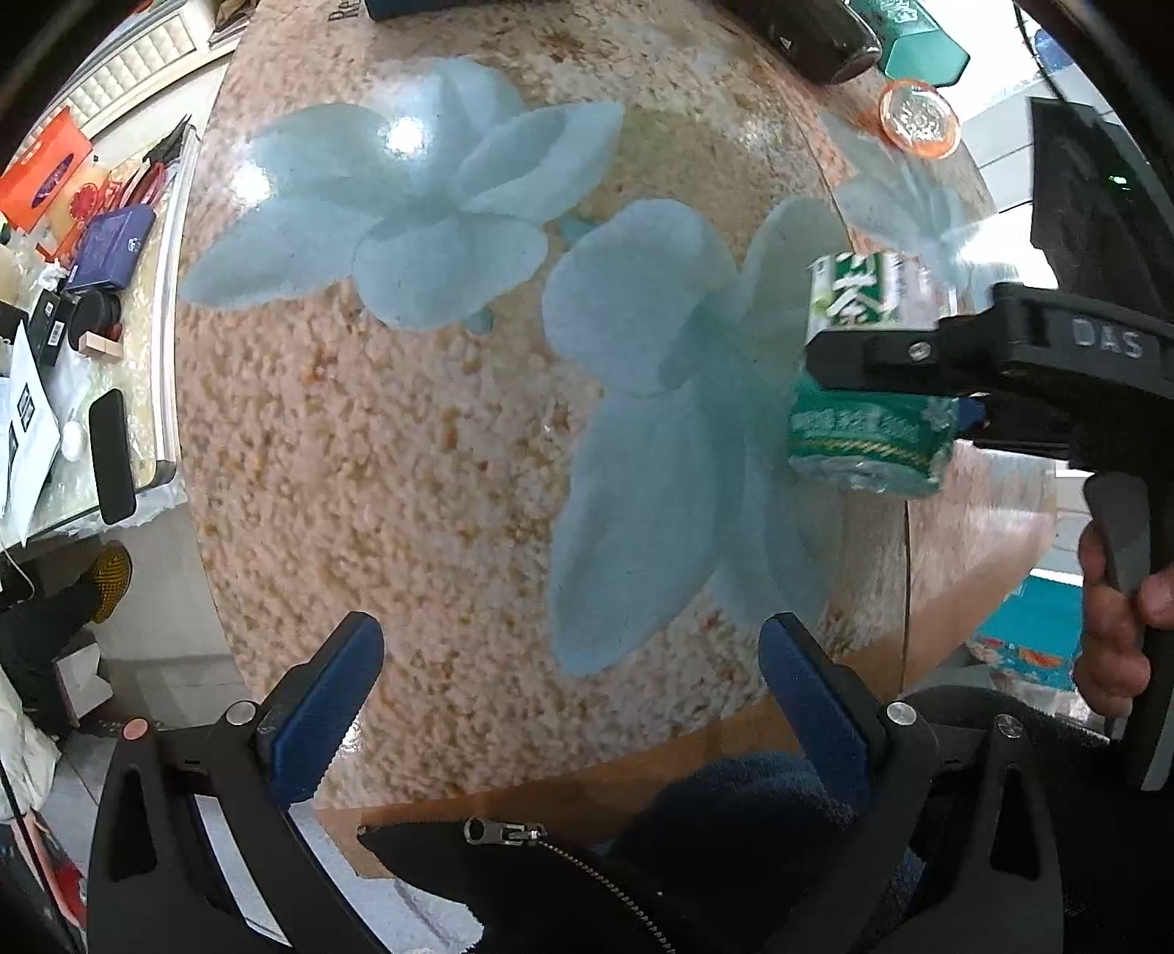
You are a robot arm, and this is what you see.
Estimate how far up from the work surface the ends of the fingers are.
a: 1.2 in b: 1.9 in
a: 1.2 in
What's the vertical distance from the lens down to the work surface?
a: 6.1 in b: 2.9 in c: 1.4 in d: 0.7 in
a: 6.1 in
